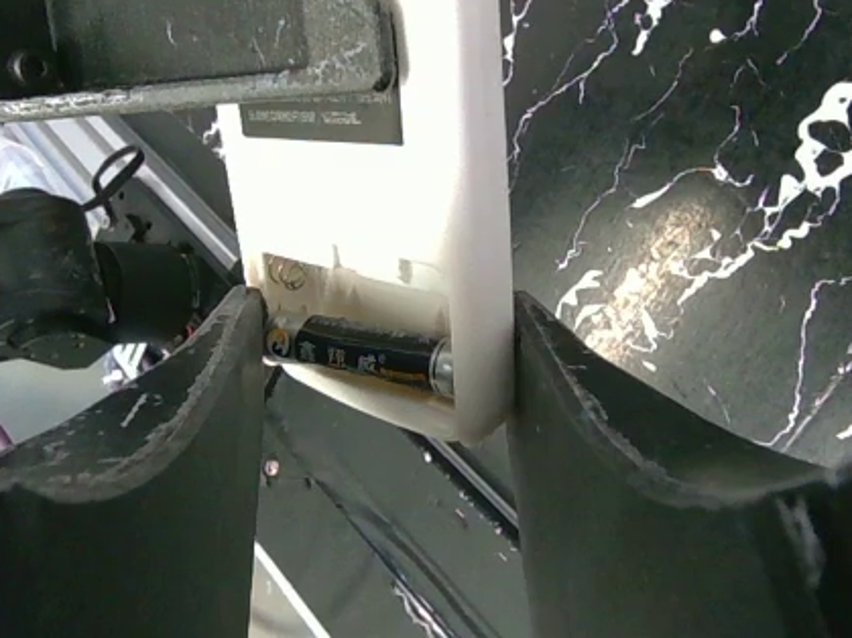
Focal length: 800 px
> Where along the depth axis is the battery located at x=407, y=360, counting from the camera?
0.125 meters.
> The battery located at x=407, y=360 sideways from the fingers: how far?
0.002 meters right.
